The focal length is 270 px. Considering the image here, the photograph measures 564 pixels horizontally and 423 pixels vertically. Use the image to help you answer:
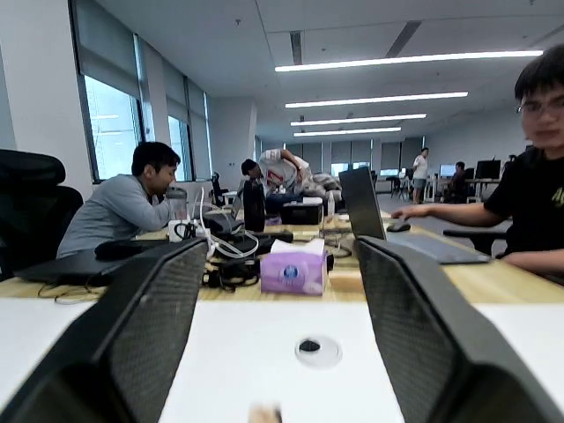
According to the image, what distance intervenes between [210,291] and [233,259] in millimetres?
109

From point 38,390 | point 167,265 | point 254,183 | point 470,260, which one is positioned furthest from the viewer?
point 254,183

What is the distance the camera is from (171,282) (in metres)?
0.073

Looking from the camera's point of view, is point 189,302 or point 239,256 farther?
point 239,256

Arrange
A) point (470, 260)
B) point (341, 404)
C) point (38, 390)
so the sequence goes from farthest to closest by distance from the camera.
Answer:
point (470, 260) > point (341, 404) > point (38, 390)

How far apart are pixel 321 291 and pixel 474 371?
44.9 cm

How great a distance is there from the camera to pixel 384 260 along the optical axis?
0.076 m

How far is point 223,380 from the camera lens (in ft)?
0.920

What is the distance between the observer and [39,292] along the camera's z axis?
1.748ft

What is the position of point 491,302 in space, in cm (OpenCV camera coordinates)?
(34.5, 12.4, 44.0)

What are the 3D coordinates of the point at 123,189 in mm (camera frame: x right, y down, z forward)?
(-693, -165, 1178)

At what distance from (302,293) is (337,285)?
0.071 m

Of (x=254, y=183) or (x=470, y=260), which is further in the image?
(x=254, y=183)

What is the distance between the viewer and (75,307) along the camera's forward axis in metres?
0.453

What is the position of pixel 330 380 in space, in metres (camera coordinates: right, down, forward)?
(0.050, 0.157, 0.276)

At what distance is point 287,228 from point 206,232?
0.525 metres

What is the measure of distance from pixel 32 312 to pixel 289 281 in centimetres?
43.4

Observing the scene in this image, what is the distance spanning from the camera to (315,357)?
0.310 metres

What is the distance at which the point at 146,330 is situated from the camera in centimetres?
6.3

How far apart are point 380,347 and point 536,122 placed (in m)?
0.912

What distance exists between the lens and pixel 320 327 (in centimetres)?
36.9

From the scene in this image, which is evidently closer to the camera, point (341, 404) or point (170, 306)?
point (170, 306)

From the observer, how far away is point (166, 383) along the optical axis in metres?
0.073
